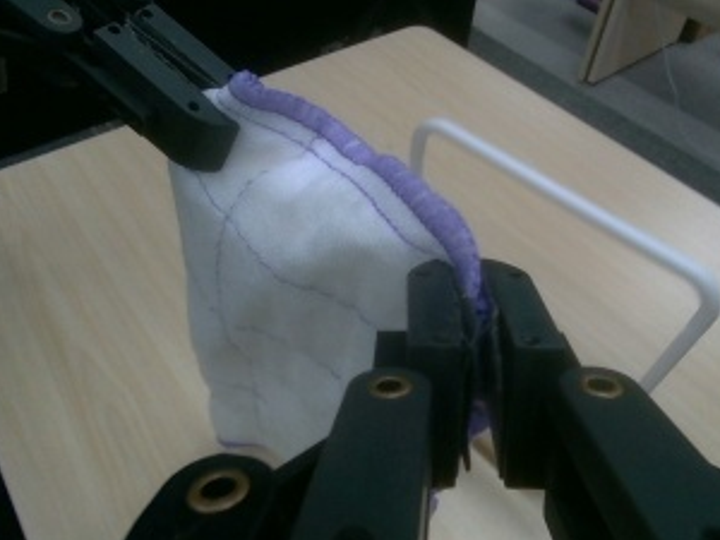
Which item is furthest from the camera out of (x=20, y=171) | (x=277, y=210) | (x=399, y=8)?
(x=399, y=8)

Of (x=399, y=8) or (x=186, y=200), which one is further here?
(x=399, y=8)

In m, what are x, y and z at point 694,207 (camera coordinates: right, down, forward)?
(0.328, -0.061, 0.478)

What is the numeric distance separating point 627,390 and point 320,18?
1.47 metres

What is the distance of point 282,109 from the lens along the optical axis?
135 millimetres

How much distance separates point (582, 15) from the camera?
2073 mm

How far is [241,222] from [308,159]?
2.5 cm

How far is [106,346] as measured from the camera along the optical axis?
393 millimetres

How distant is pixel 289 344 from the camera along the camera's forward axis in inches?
6.09

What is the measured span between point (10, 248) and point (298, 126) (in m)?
0.41

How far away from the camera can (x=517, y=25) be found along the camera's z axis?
6.599ft

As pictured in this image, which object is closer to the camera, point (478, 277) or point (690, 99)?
point (478, 277)

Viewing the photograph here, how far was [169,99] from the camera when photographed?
142mm

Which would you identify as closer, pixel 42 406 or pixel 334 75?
pixel 42 406

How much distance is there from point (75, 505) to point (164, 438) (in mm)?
57

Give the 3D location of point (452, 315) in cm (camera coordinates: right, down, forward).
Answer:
(1.5, 0.7, 8.3)

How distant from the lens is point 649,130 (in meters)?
1.58

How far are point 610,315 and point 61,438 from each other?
0.40 meters

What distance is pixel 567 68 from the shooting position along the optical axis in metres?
1.82

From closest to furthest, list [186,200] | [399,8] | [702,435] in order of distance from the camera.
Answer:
1. [186,200]
2. [702,435]
3. [399,8]

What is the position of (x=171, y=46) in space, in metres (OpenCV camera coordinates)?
(-0.054, -0.064, 0.155)

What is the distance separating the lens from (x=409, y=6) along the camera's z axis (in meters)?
1.53

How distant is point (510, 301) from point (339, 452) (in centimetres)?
4.3
